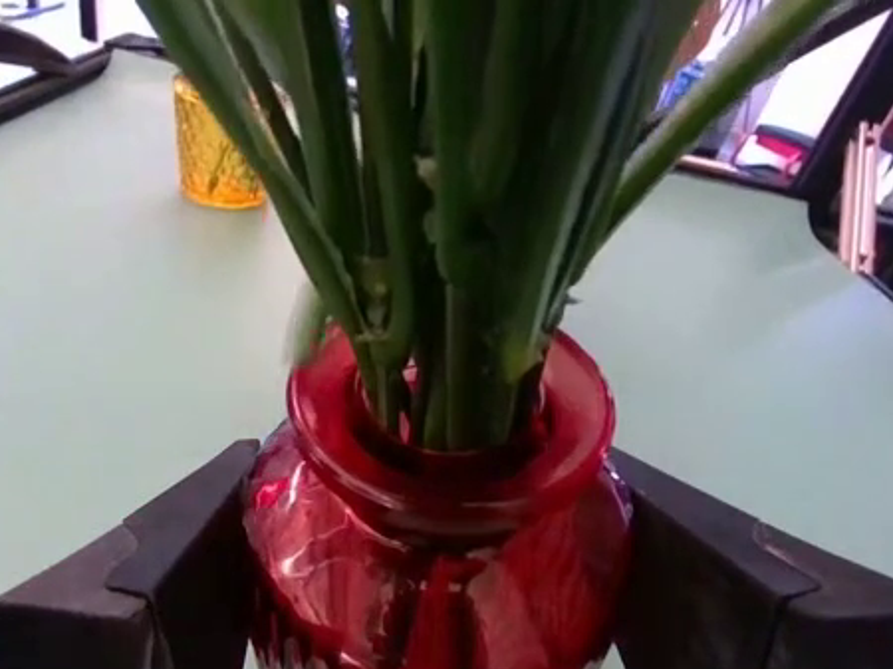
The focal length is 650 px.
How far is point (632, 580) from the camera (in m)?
0.085
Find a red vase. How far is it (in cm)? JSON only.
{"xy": [443, 556], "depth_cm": 7.2}
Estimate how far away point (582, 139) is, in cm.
5.2
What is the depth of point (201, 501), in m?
0.082
